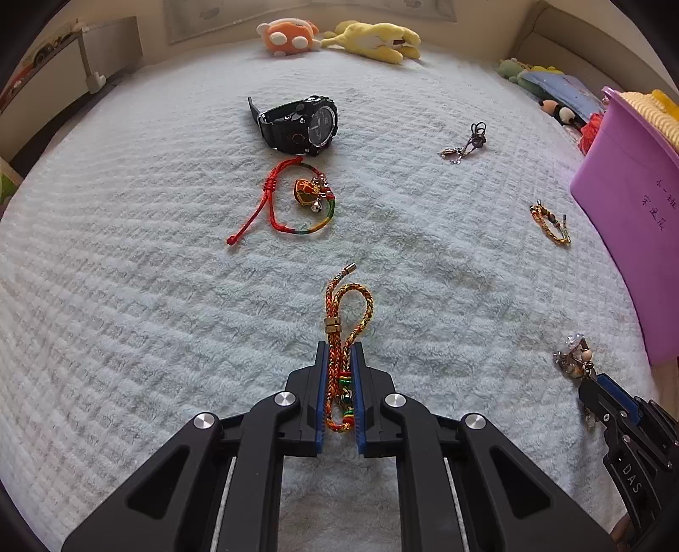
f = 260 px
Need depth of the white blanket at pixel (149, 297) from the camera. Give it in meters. 0.130 meters.
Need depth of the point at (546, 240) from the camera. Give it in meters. 0.186 meters.
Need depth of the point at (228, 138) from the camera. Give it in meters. 0.208 meters.
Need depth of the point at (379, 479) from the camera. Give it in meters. 0.097 meters.
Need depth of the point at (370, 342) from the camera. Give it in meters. 0.131 meters.
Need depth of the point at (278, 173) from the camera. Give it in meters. 0.184 meters.
